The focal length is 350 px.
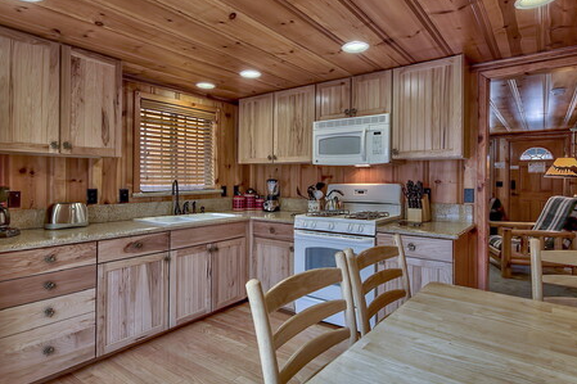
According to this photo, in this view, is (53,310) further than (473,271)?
No

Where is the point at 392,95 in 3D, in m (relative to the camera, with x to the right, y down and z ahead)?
(0.87, -0.81, 2.87)

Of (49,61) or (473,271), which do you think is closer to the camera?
(49,61)

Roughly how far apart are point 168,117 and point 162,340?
1989 millimetres

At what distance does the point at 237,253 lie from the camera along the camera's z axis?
3.23 m

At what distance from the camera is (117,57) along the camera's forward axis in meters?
2.60

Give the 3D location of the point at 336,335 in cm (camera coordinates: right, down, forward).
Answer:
(15, 44, 109)

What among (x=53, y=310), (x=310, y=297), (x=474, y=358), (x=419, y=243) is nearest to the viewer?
(x=474, y=358)

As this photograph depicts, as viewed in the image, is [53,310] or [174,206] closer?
[53,310]

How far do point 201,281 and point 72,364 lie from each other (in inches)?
39.2

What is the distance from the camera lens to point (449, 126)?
260 cm

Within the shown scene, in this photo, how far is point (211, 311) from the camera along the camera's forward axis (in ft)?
9.86

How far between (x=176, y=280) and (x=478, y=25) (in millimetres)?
2675

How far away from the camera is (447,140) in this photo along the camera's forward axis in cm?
261

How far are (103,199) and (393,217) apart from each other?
240 centimetres

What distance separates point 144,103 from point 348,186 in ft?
6.70

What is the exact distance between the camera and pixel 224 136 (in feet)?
12.8

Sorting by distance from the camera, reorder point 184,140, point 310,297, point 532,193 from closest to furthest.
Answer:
point 310,297 → point 184,140 → point 532,193

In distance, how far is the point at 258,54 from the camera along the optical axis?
252 centimetres

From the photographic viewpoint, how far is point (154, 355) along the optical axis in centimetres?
243

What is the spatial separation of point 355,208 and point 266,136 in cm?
118

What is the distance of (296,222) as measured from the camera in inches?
116

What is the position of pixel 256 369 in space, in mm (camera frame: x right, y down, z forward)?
(-199, 1112, 2255)
